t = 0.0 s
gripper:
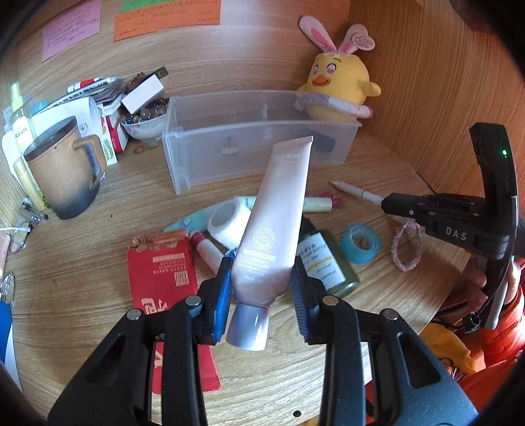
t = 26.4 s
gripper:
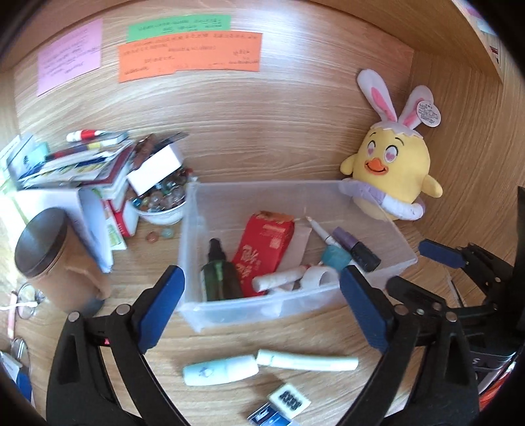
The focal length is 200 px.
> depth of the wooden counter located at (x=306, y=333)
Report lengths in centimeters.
19.2 centimeters.
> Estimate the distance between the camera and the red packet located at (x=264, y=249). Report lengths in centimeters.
23.3 centimeters.
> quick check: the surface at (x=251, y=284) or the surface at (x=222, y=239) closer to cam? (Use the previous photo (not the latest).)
The surface at (x=251, y=284).
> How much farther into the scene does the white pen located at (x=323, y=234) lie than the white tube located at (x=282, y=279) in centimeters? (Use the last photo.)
8.2 centimeters.
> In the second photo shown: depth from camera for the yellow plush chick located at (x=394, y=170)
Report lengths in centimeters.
26.6 centimeters.
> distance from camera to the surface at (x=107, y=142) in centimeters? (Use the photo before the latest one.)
24.2 centimeters.
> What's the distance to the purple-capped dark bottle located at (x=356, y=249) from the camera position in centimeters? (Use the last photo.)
25.9 centimeters.
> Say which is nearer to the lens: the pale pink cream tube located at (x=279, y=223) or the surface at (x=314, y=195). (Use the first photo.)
The pale pink cream tube located at (x=279, y=223).
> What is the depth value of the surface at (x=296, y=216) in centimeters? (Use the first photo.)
12.0 centimeters.
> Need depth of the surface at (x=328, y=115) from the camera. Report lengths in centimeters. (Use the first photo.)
34.4 centimeters.
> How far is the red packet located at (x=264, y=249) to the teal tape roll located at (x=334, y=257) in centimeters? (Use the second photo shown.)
9.0 centimeters.
